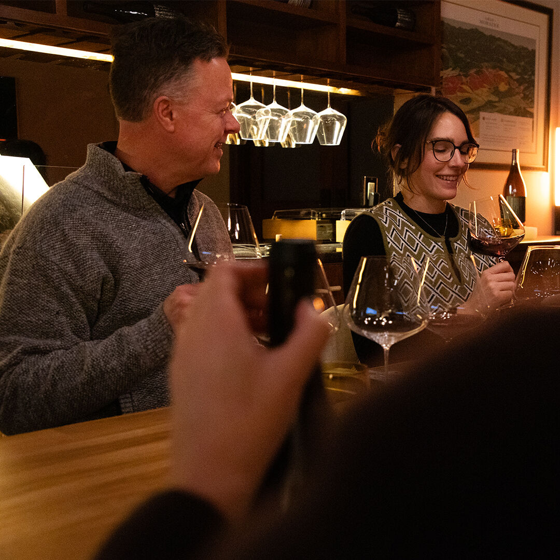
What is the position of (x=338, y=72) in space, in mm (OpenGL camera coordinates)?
(292, 1037, -3207)

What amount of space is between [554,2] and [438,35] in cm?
152

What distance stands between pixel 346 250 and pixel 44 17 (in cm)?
134

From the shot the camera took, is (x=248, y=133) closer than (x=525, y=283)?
No

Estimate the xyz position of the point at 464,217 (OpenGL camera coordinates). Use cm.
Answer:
(65, 22, -224)

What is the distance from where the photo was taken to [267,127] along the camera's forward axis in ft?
9.97

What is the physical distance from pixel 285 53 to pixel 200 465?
3.40m

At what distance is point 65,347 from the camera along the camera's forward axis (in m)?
1.21

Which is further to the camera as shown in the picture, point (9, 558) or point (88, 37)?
point (88, 37)

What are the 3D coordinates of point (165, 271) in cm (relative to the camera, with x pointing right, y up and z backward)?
(-25, 2, -138)

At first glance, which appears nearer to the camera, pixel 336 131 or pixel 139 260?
pixel 139 260

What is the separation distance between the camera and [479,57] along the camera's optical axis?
4.17 metres

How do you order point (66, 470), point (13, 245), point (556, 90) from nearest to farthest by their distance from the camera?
point (66, 470) → point (13, 245) → point (556, 90)

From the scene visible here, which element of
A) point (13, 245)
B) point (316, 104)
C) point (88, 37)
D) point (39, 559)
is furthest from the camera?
point (316, 104)

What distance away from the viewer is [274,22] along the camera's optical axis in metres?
3.27

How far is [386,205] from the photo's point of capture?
2.12 metres

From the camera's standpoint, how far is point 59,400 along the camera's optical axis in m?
1.16

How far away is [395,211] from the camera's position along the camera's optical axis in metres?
2.10

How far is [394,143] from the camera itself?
2.25 meters

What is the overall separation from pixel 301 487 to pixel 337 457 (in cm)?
2

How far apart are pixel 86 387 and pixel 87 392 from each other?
0.05 feet

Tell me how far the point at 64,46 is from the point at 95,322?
1628 millimetres

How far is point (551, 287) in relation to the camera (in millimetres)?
1281
